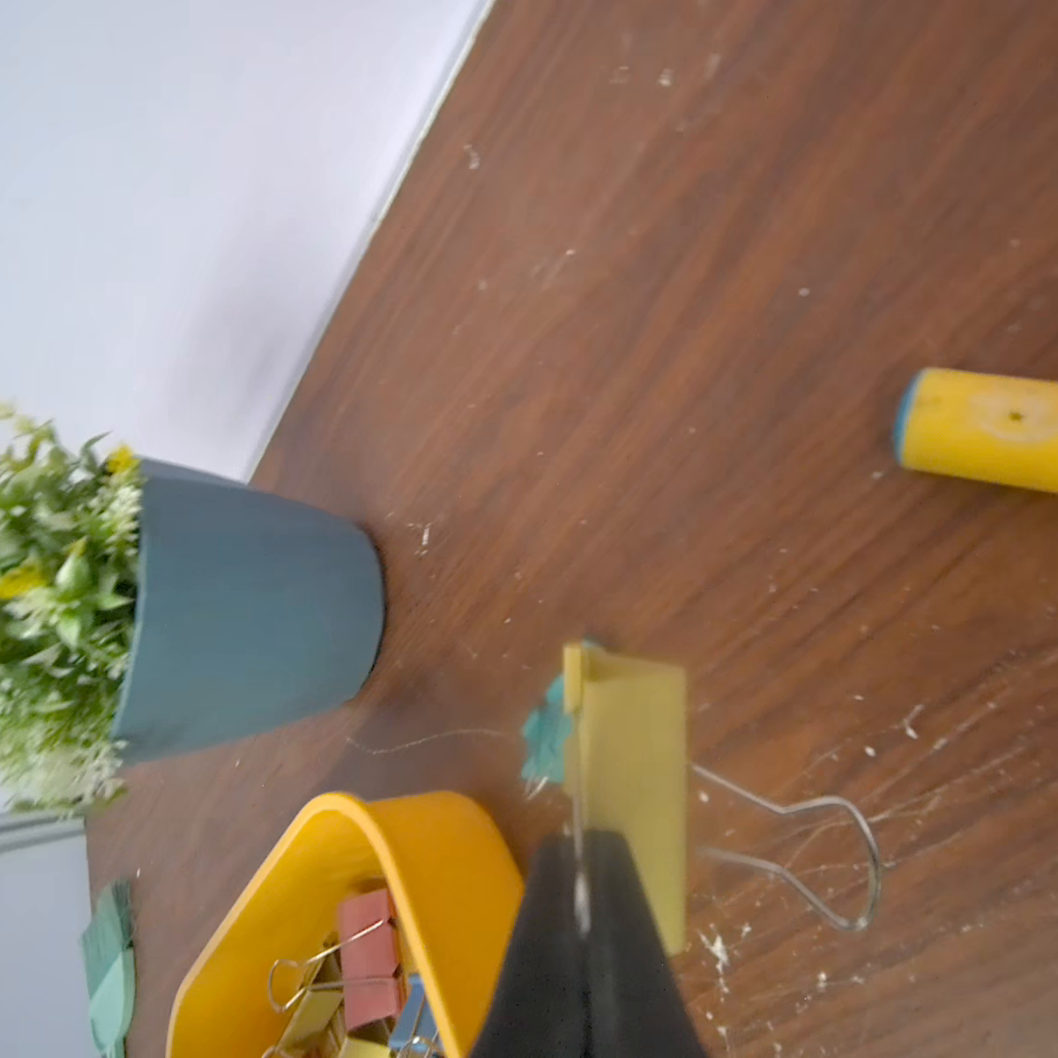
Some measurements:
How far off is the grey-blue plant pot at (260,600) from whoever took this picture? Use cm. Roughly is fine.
27
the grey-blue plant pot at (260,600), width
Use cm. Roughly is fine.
12
